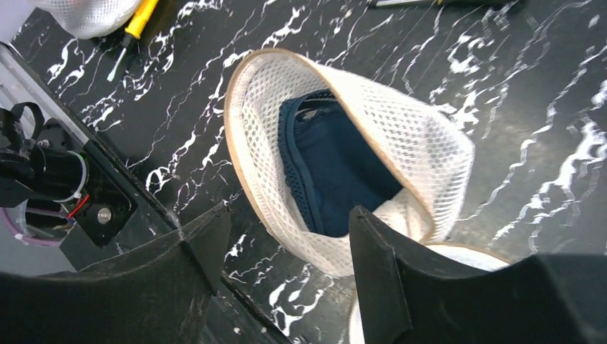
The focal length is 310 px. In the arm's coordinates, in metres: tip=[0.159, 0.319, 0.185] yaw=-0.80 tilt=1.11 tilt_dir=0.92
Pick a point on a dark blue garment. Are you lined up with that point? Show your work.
Dark blue garment: at (338, 175)
Going straight down, the gripper lands at: (336, 227)
Offset right in the picture ~ 0.005 m
Offset up in the picture ~ 0.044 m
Picture right, in the arm's axes = (cos(yaw), sin(yaw)) = (cos(-0.80), sin(-0.80)) = (0.697, -0.717)
Picture up, in the arm's axes = (-sin(yaw), cos(yaw)) = (0.717, 0.697)
Move = offset right * picture right + offset up * picture up = 0.005 * (0.697, -0.717) + 0.044 * (0.717, 0.697) = (0.035, 0.027) m
Goal = tip + move = (0.159, 0.319) + (0.035, 0.027) = (0.194, 0.346) m
Length of the move = sqrt(0.035**2 + 0.027**2) = 0.044 m
Lined up (within 0.02 m)? 0.044 >= 0.02, so no
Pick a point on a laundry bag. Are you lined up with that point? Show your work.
Laundry bag: at (424, 150)
Going straight down, the gripper lands at: (336, 227)
Offset right in the picture ~ 0.073 m
Offset up in the picture ~ 0.046 m
Picture right, in the arm's axes = (cos(yaw), sin(yaw)) = (cos(-0.80), sin(-0.80)) = (0.697, -0.717)
Picture up, in the arm's axes = (-sin(yaw), cos(yaw)) = (0.717, 0.697)
Move = offset right * picture right + offset up * picture up = 0.073 * (0.697, -0.717) + 0.046 * (0.717, 0.697) = (0.084, -0.020) m
Goal = tip + move = (0.159, 0.319) + (0.084, -0.020) = (0.243, 0.299) m
Length of the move = sqrt(0.084**2 + (-0.020)**2) = 0.086 m
Lined up (within 0.02 m)? 0.086 >= 0.02, so no
